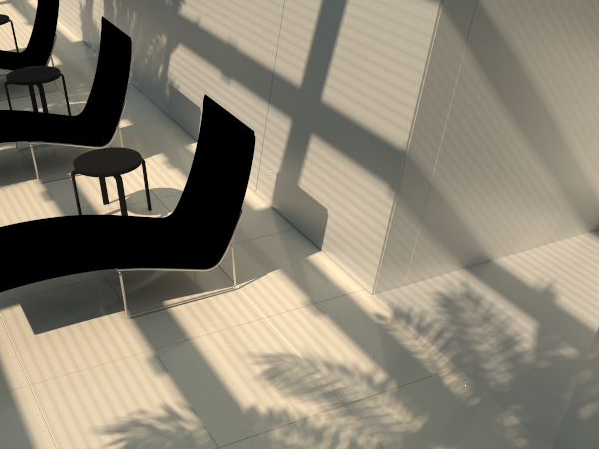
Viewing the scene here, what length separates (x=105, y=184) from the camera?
7.75 m

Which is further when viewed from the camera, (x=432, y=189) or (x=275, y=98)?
(x=275, y=98)

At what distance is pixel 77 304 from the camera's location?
6301 millimetres

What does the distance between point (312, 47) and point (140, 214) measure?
6.62 feet

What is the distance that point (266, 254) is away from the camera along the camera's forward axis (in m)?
6.91

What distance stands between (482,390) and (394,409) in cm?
58

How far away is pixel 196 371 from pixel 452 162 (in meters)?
2.28

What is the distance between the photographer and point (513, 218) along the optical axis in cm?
665

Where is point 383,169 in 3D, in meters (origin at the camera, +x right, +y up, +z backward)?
(0.58, 0.37, -6.17)

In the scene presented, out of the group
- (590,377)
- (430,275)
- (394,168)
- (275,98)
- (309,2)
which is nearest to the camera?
(590,377)

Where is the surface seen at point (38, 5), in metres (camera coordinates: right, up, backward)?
(-3.13, 2.57, -11.10)

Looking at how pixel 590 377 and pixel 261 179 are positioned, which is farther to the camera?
pixel 261 179

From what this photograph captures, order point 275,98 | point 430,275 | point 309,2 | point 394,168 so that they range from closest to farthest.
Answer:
point 394,168
point 430,275
point 309,2
point 275,98

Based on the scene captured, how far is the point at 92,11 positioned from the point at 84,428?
8225mm

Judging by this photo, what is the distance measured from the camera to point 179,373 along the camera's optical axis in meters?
5.50

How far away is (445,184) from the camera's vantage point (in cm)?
622

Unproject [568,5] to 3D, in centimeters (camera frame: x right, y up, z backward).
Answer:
(178, 142, -609)

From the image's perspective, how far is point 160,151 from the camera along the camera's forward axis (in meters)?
8.90

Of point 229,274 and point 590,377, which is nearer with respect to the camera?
point 590,377

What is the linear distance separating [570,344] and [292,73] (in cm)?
314

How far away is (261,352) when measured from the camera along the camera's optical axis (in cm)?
569

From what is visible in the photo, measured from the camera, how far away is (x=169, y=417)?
510cm

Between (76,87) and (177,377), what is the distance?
6175 millimetres
